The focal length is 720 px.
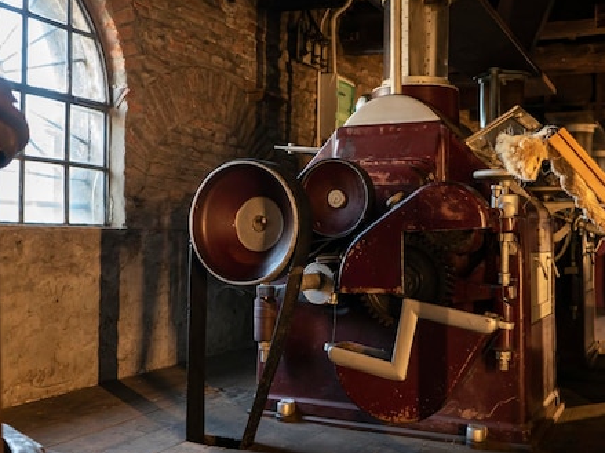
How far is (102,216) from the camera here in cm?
450

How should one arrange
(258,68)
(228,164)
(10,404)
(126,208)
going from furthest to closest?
(258,68) → (126,208) → (10,404) → (228,164)

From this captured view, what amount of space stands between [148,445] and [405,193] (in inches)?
63.3

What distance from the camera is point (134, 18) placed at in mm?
4522

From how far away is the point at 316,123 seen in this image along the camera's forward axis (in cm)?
682

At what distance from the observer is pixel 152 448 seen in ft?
10.2

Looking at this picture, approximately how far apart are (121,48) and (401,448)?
2.87m

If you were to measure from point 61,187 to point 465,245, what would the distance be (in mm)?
2366

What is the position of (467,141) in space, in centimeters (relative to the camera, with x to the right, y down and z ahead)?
(86, -45, 380)

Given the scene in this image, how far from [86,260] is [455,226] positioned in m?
2.25

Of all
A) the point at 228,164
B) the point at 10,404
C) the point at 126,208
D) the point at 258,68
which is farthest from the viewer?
the point at 258,68

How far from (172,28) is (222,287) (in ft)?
6.18

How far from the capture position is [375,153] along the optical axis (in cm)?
352

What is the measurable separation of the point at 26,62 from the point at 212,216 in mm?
1652

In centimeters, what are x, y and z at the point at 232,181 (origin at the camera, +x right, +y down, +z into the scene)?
(-30, -20, 314)

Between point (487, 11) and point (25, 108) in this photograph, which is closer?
point (25, 108)

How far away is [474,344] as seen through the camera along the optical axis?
3.07 meters

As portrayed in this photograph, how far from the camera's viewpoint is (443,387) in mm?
3100

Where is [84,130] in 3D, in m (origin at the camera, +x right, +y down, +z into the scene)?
(-1.33, -0.59, 4.42)

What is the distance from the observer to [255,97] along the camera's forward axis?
19.2ft

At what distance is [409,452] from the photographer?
313 centimetres

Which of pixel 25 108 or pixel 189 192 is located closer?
pixel 25 108
